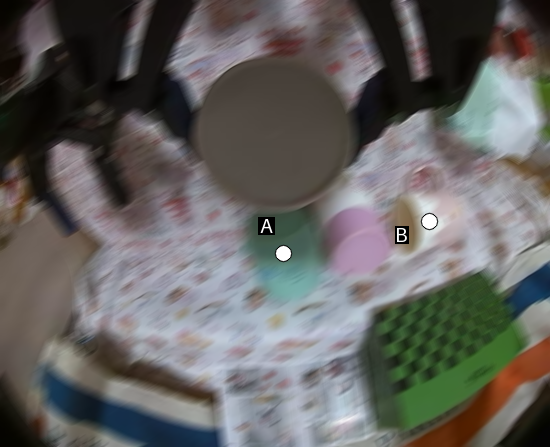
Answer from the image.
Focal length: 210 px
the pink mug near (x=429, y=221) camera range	8.2 inches.
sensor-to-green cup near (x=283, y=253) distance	8.6 inches.
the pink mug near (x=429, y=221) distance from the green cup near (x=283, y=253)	7.2 inches.
